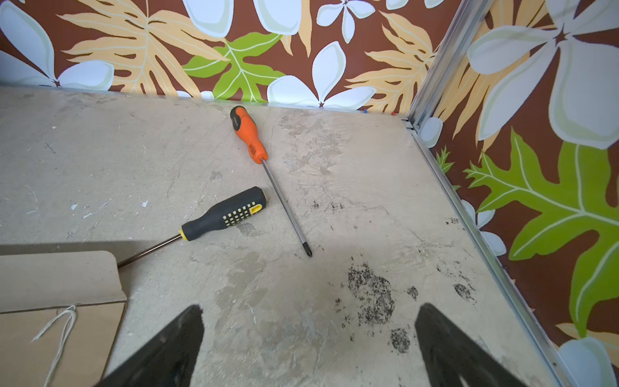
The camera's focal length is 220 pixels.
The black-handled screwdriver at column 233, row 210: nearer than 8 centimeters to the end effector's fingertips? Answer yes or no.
no
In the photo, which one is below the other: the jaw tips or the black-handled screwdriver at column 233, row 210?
the jaw tips
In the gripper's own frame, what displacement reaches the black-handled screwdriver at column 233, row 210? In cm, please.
8.4 centimeters left / 3.5 centimeters down / 14.2 centimeters forward
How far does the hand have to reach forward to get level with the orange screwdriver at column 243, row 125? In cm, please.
27.1 centimeters
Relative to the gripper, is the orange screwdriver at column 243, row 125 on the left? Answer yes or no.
yes
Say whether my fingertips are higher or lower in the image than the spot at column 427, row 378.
higher
